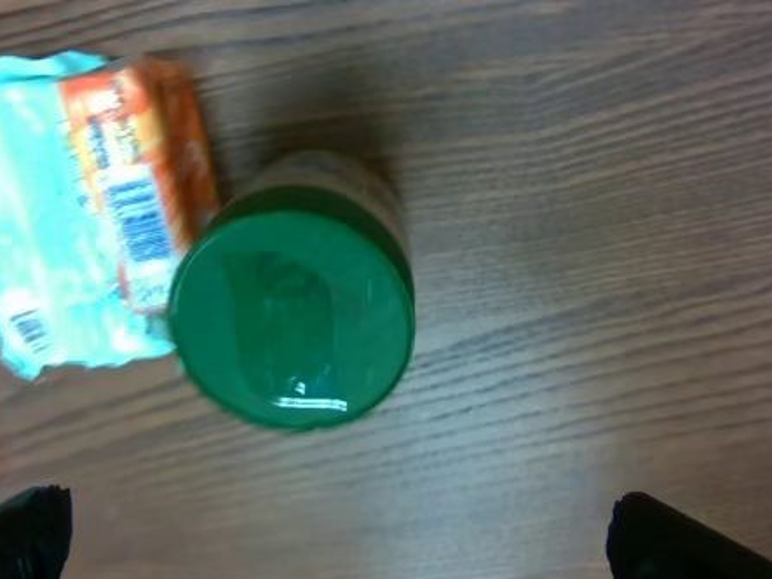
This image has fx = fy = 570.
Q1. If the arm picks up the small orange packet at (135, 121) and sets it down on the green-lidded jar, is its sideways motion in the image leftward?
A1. no

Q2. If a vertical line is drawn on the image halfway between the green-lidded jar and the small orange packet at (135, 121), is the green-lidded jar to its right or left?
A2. right

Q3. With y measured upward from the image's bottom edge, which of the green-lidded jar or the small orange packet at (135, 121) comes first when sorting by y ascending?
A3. the green-lidded jar

